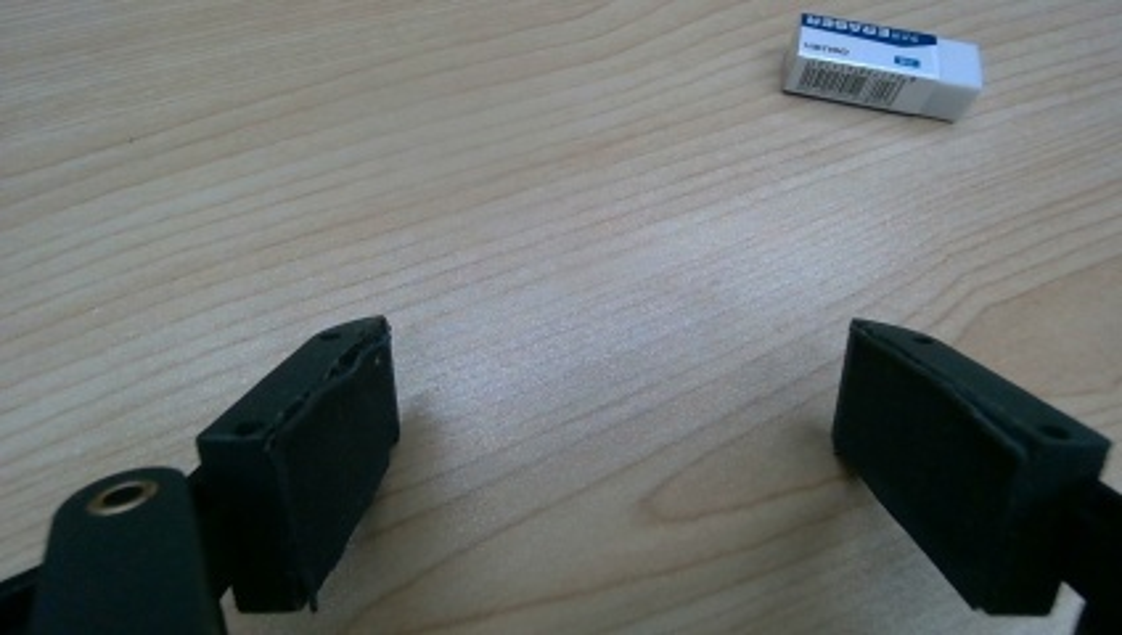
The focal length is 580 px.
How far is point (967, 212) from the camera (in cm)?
12.8
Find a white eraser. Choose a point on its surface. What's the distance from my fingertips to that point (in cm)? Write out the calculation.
Where the fingertips would meet: pixel (610, 356), depth ≈ 11.4 cm
White eraser: pixel (858, 62), depth ≈ 13.5 cm
Ahead = object depth - fingertip depth = 13.5 - 11.4 = 2.1 cm
Right of the fingertips ≈ 6.1 cm
Down from the fingertips ≈ -6.8 cm
Straight-line distance = √(ahead² + right² + down²) = √(2.1² + 6.1² + (-6.8)²) = 9.4 cm
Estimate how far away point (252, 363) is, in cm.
11.0
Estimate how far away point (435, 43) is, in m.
0.16
